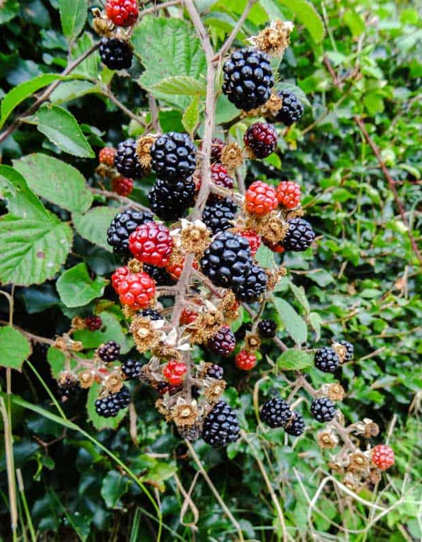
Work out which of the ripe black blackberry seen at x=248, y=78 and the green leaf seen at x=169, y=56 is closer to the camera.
The ripe black blackberry
